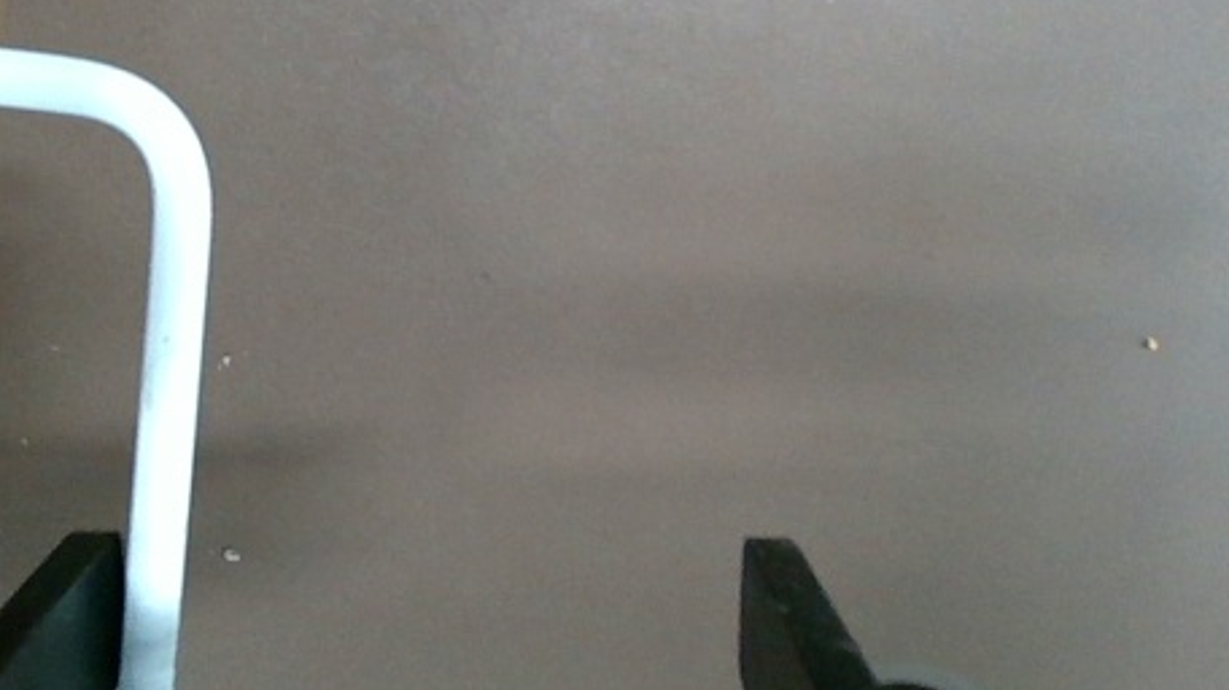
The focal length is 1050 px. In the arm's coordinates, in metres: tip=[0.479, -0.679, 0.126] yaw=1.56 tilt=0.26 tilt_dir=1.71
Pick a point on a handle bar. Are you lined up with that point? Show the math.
Handle bar: pixel (171, 362)
Going straight down, the gripper lands at: (342, 410)
Error right in the image ≈ -0.036 m
Error up in the image ≈ 0.046 m
Image right, in the arm's axes = (cos(yaw), sin(yaw)) = (cos(1.56), sin(1.56)) = (0.011, 1.000)
Image up, in the arm's axes = (-sin(yaw), cos(yaw)) = (-1.000, 0.011)
Move = error right · image right + error up · image up = -0.036 · (0.011, 1.000) + 0.046 · (-1.000, 0.011) = (-0.046, -0.035) m
Goal = tip + move = (0.479, -0.679) + (-0.046, -0.035) = (0.433, -0.714) m
Length of the move = √((-0.046)² + (-0.035)²) = 0.058 m
Lined up (within 0.02 m)? 0.058 ≥ 0.02, so no
